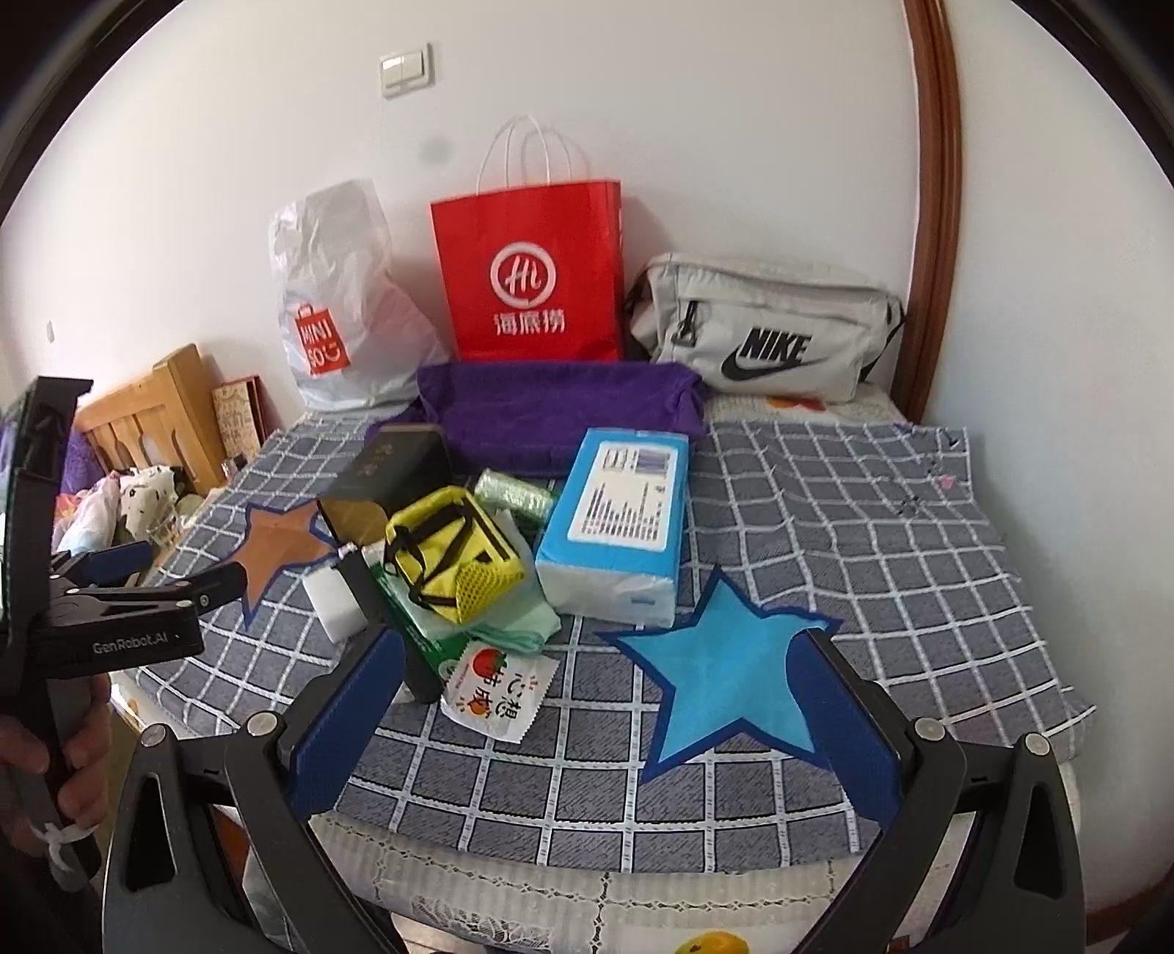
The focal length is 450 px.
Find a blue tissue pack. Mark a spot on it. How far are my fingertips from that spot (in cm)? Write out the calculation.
Where the fingertips would meet: at (600, 624), depth ≈ 12.9 cm
Blue tissue pack: at (609, 551), depth ≈ 28.4 cm
Ahead = object depth - fingertip depth = 28.4 - 12.9 = 15.5 cm
Right of the fingertips ≈ 0.7 cm
Down from the fingertips ≈ -0.4 cm
Straight-line distance = √(ahead² + right² + down²) = √(15.5² + 0.7² + (-0.4)²) = 15.5 cm
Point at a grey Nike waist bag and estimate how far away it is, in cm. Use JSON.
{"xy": [756, 329], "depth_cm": 50.8}
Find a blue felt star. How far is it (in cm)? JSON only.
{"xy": [719, 667], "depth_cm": 27.0}
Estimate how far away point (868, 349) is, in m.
0.506
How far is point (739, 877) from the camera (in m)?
0.165
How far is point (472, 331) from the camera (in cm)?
57.8
